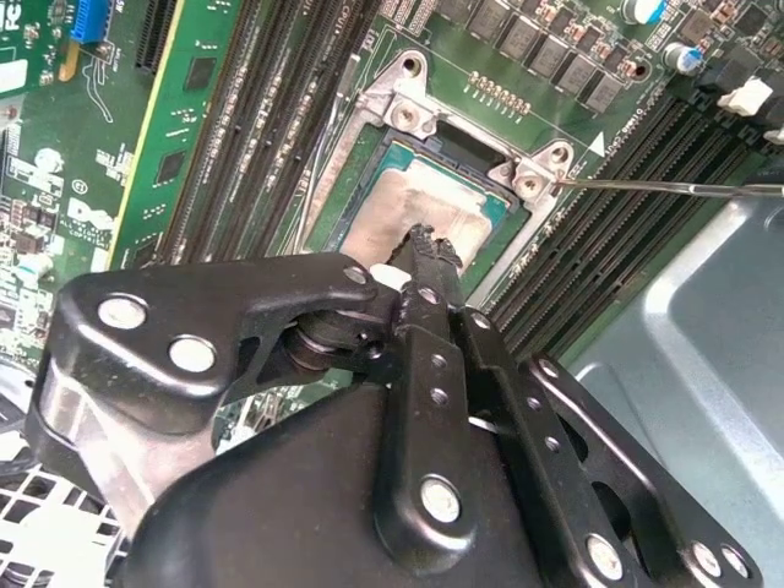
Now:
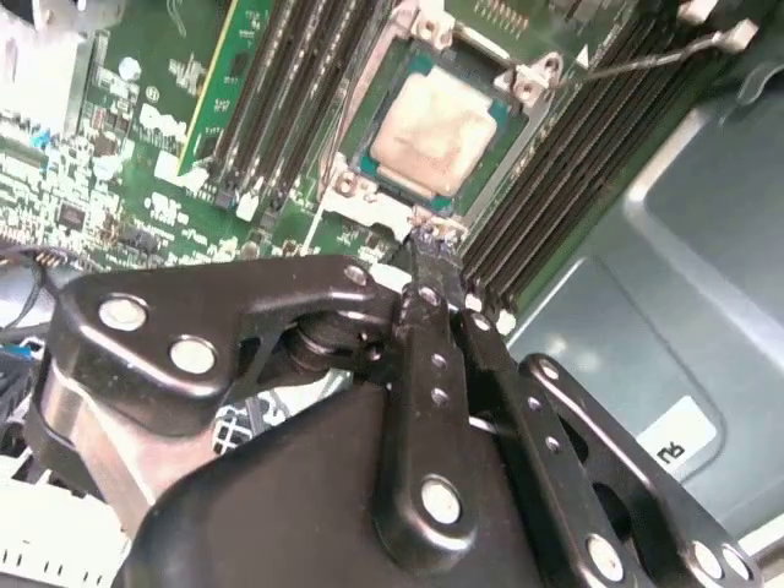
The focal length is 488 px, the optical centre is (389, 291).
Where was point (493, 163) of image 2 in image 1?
[488, 261]
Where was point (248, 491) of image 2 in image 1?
on the gripper
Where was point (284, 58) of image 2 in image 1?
[232, 147]
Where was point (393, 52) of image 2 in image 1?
[364, 141]
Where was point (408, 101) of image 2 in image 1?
[385, 195]
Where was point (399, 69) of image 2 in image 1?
[372, 160]
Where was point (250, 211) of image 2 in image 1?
hidden
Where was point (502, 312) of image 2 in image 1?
hidden
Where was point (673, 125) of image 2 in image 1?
[705, 219]
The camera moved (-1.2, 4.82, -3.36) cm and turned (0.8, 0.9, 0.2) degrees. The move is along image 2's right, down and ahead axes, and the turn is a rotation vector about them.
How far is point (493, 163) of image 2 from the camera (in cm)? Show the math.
Same point in image 1: (488, 261)
Lens distortion: small
Without the rotation = (488, 261) rotated by (-0.8, -0.9, -0.2) degrees = (480, 268)
Parallax in y = 268 − 163 = 105 px
Pixels from centre = 268 − 291 = -23 px
Depth = (focal length × move down − pixels from centre × move ahead) / parallax = (488 × 4.82 − (-23) × (-3.36)) / 105 = (2352.16 − 77.28) / 105 = 2274.88 / 105 = 21.7 cm
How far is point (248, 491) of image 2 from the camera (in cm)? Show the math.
Same point in image 1: it moves with the camera, so can't triangulate
Estimated depth ≈ 5.7 cm
